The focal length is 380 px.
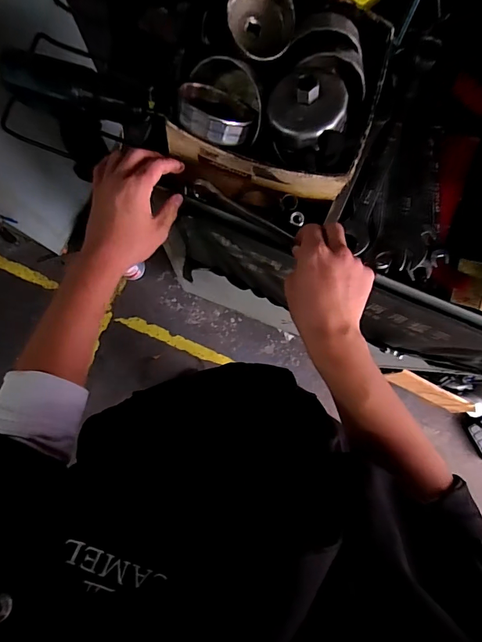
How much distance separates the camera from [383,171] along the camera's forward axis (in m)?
0.469

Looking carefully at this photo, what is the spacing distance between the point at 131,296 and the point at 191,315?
0.237m

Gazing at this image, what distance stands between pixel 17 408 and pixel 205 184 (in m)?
0.313

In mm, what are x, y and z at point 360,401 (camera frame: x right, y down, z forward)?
(112, 78, 357)

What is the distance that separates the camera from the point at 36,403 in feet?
1.123

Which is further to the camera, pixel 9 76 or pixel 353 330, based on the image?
pixel 9 76

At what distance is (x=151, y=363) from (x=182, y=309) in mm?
235

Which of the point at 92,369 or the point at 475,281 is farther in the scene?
the point at 92,369

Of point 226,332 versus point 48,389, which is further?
point 226,332

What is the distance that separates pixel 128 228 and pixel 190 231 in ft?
0.575

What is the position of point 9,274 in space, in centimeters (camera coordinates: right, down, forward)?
(-90.7, -17.7, 146.0)

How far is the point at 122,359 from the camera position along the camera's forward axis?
1.400m

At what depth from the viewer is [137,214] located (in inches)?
15.83

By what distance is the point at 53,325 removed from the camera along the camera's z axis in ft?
1.213

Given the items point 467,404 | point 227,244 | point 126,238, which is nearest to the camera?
point 126,238

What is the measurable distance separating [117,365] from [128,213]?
3.595ft

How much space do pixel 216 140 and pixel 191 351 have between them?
3.596 ft

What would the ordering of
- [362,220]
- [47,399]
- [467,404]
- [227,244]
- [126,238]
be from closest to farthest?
[47,399], [126,238], [362,220], [227,244], [467,404]

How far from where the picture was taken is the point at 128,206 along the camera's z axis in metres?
0.395

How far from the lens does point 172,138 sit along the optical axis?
1.412 ft

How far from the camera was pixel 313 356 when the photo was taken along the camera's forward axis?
38.4cm

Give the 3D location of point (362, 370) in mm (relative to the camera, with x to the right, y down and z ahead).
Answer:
(114, 49, 362)

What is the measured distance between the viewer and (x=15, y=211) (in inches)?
37.87
